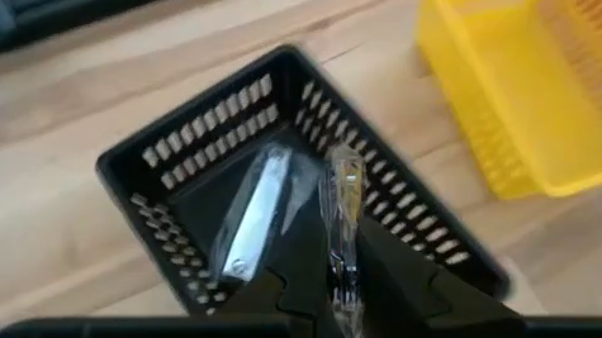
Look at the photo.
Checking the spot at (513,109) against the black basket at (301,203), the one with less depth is the black basket at (301,203).
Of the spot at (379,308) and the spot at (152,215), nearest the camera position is the spot at (379,308).
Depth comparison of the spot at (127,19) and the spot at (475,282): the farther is the spot at (127,19).
